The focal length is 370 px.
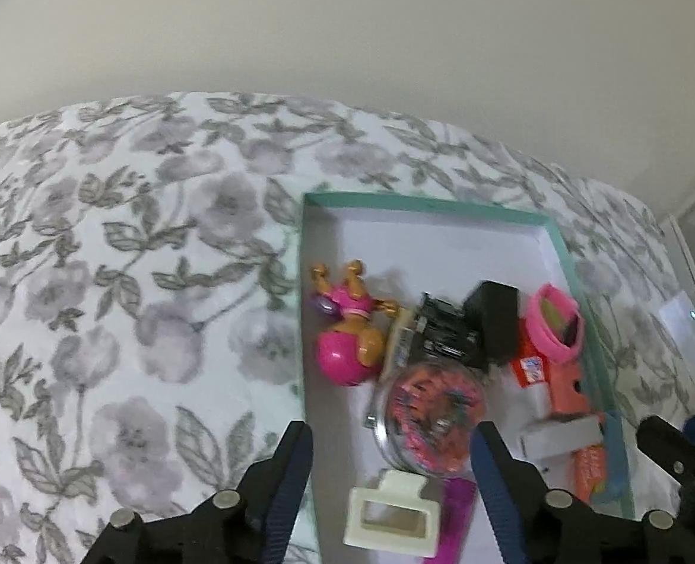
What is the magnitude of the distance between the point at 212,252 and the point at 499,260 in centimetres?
23.8

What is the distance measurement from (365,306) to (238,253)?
0.371ft

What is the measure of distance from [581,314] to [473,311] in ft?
0.365

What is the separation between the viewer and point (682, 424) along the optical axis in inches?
9.49

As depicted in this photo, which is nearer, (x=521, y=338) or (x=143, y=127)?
(x=521, y=338)

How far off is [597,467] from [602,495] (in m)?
0.023

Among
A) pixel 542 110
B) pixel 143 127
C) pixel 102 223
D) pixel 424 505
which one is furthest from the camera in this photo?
pixel 542 110

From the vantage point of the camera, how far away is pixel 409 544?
0.509ft

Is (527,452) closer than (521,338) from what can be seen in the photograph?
Yes

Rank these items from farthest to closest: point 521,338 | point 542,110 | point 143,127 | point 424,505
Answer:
point 542,110 → point 143,127 → point 521,338 → point 424,505

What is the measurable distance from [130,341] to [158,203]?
126 mm

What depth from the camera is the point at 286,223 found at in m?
0.291

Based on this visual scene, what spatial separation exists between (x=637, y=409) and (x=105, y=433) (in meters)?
0.440

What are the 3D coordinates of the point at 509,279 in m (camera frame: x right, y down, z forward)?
(0.138, -0.005, 0.291)

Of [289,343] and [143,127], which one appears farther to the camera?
[143,127]

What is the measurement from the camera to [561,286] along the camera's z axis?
0.935ft

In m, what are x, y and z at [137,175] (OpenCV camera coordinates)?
(-0.207, -0.111, 0.306)

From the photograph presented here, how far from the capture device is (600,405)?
0.223 metres

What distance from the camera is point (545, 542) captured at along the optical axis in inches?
2.11

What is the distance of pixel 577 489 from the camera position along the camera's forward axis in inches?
7.82

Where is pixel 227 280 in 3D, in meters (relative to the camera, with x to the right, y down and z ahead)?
(-0.088, -0.003, 0.259)

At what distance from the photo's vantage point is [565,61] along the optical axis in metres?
0.315

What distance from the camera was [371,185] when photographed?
0.324 meters
